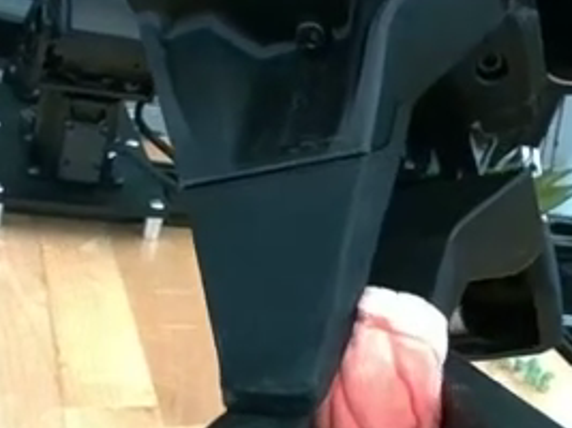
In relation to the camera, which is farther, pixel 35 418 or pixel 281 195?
pixel 35 418

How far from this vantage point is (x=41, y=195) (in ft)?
1.498

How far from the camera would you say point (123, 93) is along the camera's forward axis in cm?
46.3

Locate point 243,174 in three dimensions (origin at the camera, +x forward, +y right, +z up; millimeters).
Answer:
(109, -7, 6)

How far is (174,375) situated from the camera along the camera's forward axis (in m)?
0.370

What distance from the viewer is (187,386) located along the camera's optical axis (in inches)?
14.44

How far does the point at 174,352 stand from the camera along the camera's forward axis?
0.387 m

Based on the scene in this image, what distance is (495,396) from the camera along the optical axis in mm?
84

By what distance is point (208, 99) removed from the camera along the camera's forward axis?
122mm

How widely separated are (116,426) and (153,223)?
0.618 feet

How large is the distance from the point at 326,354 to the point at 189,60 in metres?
0.066

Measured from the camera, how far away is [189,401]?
0.356m

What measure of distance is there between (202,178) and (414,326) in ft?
0.136

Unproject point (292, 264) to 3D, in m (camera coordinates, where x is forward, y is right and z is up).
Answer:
(0.096, 0.001, -0.007)

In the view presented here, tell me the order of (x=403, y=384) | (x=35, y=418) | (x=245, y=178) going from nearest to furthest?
(x=403, y=384)
(x=245, y=178)
(x=35, y=418)

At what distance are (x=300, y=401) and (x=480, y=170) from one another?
0.086 meters

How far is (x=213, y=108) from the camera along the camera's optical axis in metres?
0.120

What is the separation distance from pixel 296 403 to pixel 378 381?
0.039 feet

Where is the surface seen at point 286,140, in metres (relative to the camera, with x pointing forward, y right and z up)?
(0.111, 0.000, 0.012)

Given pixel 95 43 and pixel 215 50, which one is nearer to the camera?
pixel 215 50

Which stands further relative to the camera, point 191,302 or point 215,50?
point 191,302

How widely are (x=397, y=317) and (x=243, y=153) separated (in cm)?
3.8

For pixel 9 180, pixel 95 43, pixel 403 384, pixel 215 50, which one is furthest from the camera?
pixel 9 180
